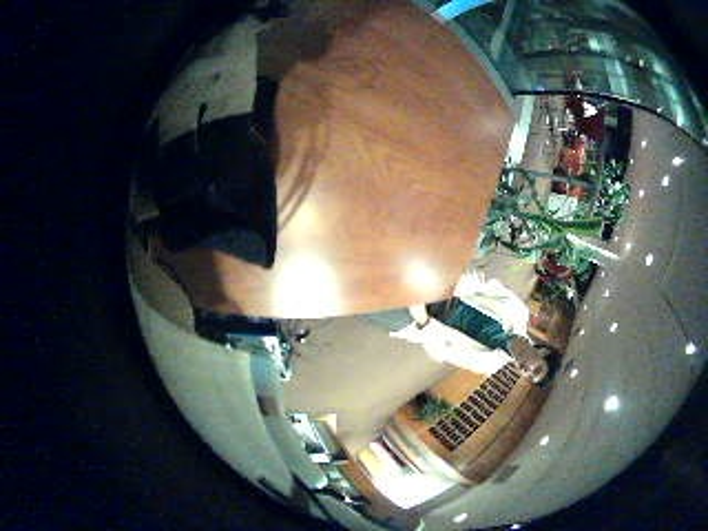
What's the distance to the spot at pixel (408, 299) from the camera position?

37.7 cm

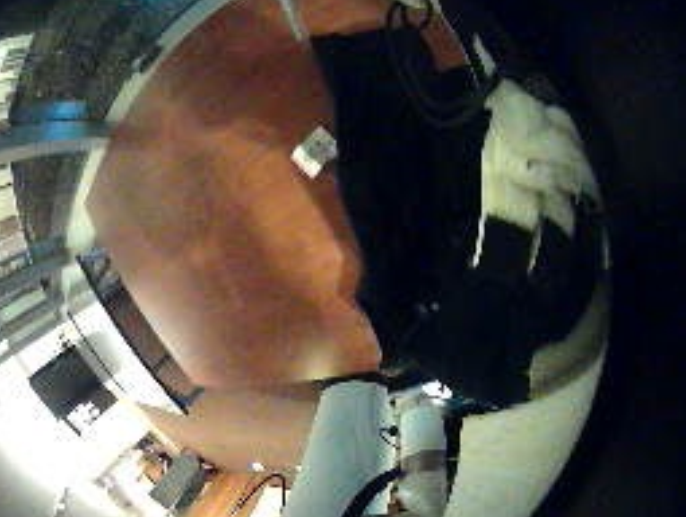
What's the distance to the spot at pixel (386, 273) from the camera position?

25.2 cm

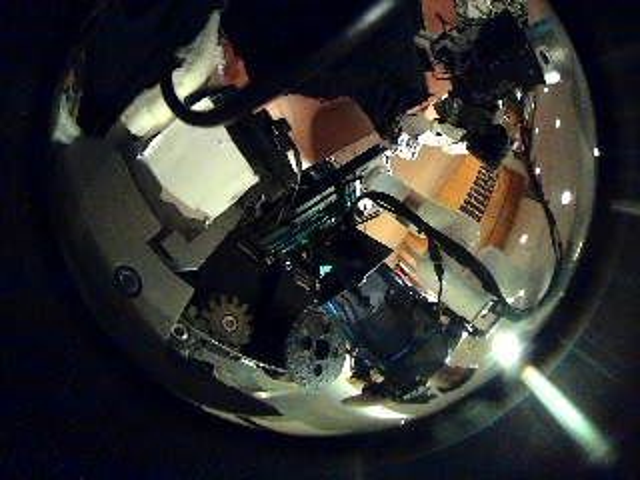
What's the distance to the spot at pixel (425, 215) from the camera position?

27.0 cm

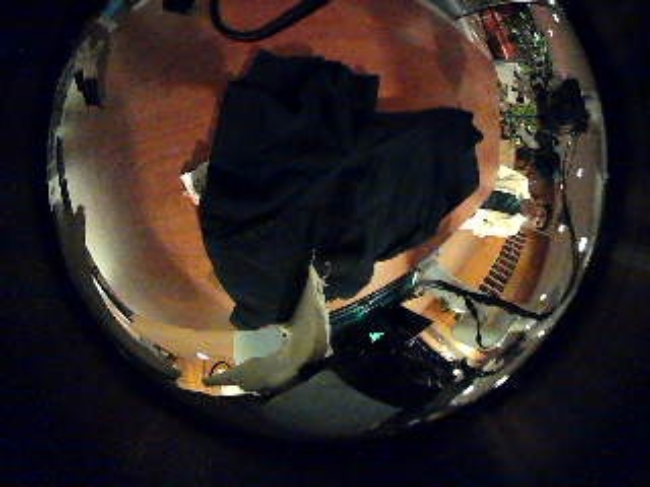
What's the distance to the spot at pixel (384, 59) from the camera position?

18.1 cm

